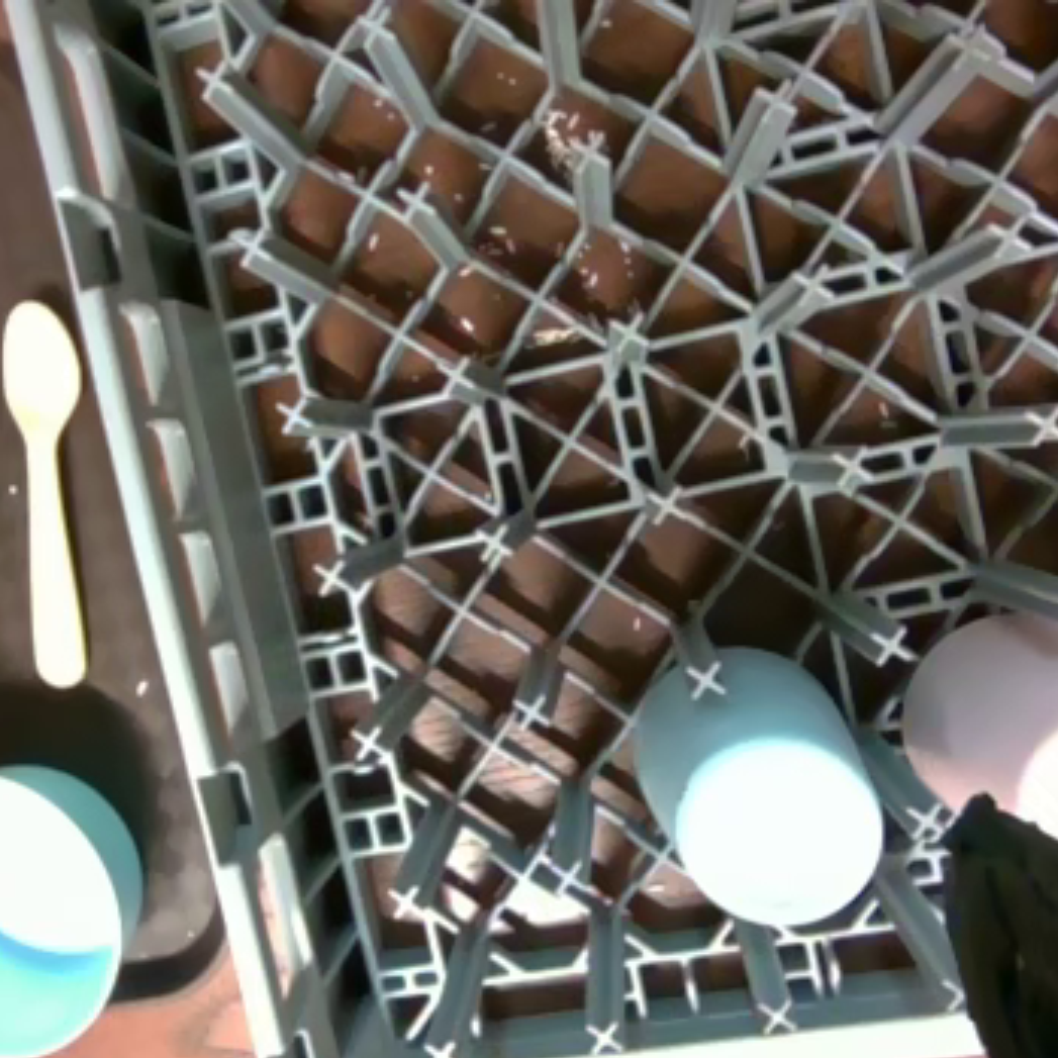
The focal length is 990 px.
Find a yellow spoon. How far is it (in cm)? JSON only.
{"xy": [37, 353], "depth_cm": 40.6}
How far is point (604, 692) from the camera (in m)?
0.371
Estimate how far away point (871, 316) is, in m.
0.353
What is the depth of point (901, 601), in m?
0.359
